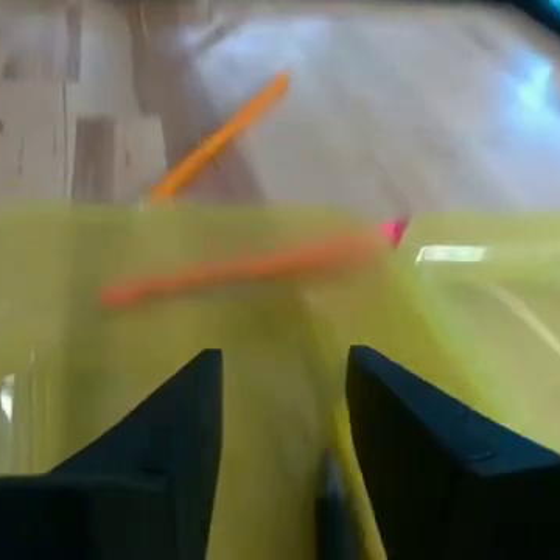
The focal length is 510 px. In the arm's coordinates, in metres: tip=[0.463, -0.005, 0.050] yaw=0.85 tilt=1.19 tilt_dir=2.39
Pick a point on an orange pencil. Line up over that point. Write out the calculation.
Orange pencil: pixel (335, 254)
Where the gripper would land: (258, 476)
Gap right in the image ≈ 0.035 m
Gap up in the image ≈ 0.097 m
Image right, in the arm's axes = (cos(yaw), sin(yaw)) = (cos(0.85), sin(0.85)) = (0.660, 0.751)
Image up, in the arm's axes = (-sin(yaw), cos(yaw)) = (-0.751, 0.660)
Move = gap right × image right + gap up × image up = 0.035 × (0.660, 0.751) + 0.097 × (-0.751, 0.660) = (-0.050, 0.090) m
Target = tip + move = (0.463, -0.005) + (-0.050, 0.090) = (0.413, 0.085) m
Length of the move = √((-0.050)² + 0.090²) = 0.103 m
Lined up before moving (within 0.02 m)? 0.103 ≥ 0.02, so no
